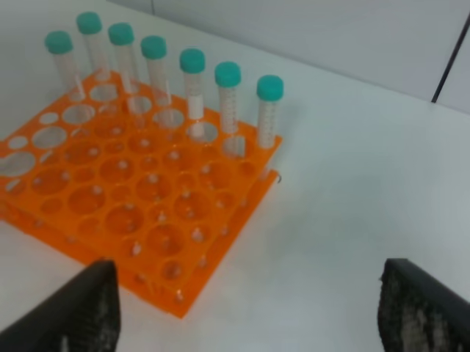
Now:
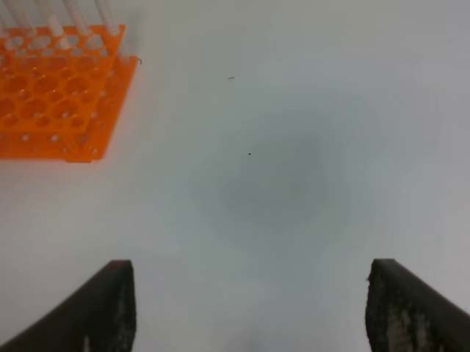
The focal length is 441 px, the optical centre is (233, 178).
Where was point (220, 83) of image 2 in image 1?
[378, 259]
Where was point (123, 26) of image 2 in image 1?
[280, 139]
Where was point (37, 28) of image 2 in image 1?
[172, 98]
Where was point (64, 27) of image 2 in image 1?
[205, 109]
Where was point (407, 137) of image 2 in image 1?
out of view
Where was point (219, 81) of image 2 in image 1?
[376, 253]
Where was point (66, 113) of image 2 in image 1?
[164, 243]
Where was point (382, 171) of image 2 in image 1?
out of view
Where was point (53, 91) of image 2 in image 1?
[160, 203]
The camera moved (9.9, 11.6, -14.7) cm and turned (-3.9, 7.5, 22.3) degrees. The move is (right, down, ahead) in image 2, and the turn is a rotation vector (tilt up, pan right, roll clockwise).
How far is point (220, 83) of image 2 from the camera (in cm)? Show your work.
Match in image 1: (378, 259)
Lens distortion: small
Without the rotation = (378, 259) rotated by (3.9, -7.5, -22.3) degrees = (330, 179)
Disparity in x = 330 - 220 = 110 px
Pixels from centre = 330 - 233 = 97 px
Depth = (focal length * move right - pixels from centre * move ahead) / disparity = (441 * 9.9 - 97 * (-14.7)) / 110 = (4365.9 - (-1425.9)) / 110 = 5791.8 / 110 = 52.7 cm
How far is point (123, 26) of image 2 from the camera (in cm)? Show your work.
Match in image 1: (280, 139)
Lens distortion: small
Without the rotation = (280, 139) rotated by (3.9, -7.5, -22.3) degrees = (199, 105)
Disparity in y = 105 - 26 = 79 px
Pixels from centre = 105 - 178 = -73 px
Depth = (focal length * move down - pixels from centre * move ahead) / disparity = (441 * 11.6 - (-73) * (-14.7)) / 79 = (5115.6 - 1073.1) / 79 = 4042.5 / 79 = 51.2 cm
